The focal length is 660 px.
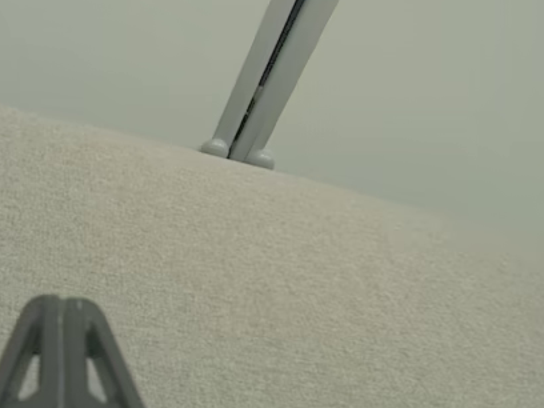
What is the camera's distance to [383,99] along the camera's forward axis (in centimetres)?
99.2

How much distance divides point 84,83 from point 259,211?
1.549 feet

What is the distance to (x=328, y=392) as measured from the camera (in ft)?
1.110

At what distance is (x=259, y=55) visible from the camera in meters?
0.916

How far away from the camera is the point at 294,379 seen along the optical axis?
335 mm

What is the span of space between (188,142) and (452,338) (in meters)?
0.581

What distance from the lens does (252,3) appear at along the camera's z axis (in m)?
0.880

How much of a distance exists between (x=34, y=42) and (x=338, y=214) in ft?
1.604

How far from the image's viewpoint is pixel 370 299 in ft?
1.418

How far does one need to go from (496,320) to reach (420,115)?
0.573 m

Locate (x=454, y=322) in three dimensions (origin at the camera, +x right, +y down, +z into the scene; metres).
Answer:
(0.108, 0.075, 0.455)

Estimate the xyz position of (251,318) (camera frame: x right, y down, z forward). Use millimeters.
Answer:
(-10, 61, 362)

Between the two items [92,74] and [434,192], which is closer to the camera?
[92,74]

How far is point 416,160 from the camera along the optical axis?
105.3 cm

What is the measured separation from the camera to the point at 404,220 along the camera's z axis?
1.941 feet

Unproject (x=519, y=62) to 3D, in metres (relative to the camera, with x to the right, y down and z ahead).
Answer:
(0.303, -0.179, 1.011)

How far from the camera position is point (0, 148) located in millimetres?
409

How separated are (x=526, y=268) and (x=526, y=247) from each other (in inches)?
2.43

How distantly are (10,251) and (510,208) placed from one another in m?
0.937
